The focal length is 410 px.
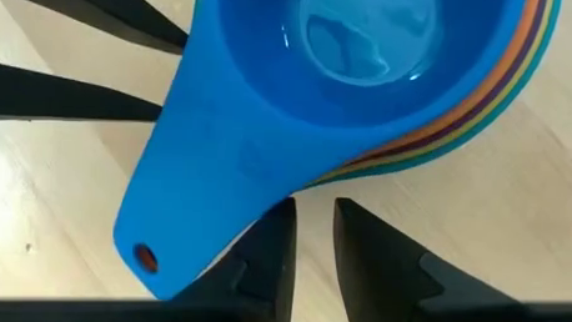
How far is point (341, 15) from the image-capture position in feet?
0.355

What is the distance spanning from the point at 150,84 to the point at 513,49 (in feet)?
0.477

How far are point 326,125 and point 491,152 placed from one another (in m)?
0.084

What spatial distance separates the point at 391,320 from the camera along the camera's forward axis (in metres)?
0.068

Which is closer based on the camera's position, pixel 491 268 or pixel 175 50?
pixel 175 50

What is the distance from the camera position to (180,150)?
3.99 inches

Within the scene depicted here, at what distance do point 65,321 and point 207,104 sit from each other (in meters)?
0.066

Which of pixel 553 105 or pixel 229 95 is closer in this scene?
pixel 229 95

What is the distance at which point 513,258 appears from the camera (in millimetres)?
143

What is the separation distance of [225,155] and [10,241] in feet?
0.591

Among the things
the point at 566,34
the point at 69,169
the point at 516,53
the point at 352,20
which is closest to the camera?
the point at 516,53

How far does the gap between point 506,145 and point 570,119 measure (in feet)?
0.068

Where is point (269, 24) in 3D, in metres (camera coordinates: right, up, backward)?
(-0.004, 0.035, -0.102)

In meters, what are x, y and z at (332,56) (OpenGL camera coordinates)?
(0.013, 0.028, -0.110)

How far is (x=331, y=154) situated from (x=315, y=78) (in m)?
0.029

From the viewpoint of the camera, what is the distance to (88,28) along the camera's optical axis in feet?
0.608

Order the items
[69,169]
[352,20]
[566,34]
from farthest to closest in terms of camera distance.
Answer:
[69,169]
[566,34]
[352,20]

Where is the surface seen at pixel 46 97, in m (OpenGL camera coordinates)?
(-0.057, 0.015, -0.094)

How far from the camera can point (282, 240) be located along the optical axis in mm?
75

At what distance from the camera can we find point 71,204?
0.198 m

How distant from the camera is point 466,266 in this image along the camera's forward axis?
14.7 cm

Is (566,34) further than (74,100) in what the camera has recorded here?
Yes

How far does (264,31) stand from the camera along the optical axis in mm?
100
